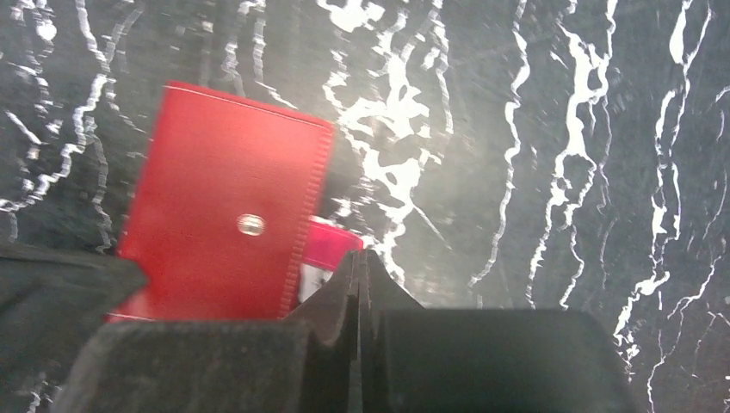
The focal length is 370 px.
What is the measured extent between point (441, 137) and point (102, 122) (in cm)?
16.2

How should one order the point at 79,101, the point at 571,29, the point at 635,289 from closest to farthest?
1. the point at 79,101
2. the point at 571,29
3. the point at 635,289

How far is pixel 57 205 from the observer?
17.2 cm

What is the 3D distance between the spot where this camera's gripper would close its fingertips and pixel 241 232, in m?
0.05

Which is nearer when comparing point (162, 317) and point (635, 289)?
point (162, 317)

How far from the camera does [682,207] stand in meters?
0.21

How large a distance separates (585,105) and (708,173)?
8.8 cm

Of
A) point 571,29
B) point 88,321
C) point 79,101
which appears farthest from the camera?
point 571,29

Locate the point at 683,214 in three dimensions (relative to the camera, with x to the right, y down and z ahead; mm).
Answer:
(186, 2, 216)

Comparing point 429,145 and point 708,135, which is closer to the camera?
point 429,145

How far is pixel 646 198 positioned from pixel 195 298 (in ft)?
0.80

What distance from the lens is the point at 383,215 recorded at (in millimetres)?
193

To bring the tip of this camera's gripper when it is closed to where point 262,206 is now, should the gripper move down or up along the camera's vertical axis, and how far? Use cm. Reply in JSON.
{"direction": "up", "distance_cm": 1.9}

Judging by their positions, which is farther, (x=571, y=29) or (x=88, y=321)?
(x=571, y=29)

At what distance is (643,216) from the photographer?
212 millimetres

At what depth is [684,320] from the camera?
0.22 meters

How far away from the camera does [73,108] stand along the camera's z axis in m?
0.17

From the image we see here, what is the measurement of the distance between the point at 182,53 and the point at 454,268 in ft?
0.56

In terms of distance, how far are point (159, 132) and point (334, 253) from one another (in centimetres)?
9.3

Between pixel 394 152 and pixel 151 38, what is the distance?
0.12m

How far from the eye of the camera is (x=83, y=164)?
172 millimetres

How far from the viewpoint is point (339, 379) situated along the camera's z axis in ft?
0.17

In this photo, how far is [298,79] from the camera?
0.592 feet

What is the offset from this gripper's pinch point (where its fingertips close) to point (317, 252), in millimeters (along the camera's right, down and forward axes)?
(-16, 3, 32)

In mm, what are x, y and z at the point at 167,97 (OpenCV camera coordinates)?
(-82, -46, 153)

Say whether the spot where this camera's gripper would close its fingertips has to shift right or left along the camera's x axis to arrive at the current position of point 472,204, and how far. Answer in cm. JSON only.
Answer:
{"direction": "right", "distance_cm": 6.4}

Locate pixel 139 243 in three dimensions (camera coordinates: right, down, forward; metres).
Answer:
(-0.094, 0.014, 0.155)
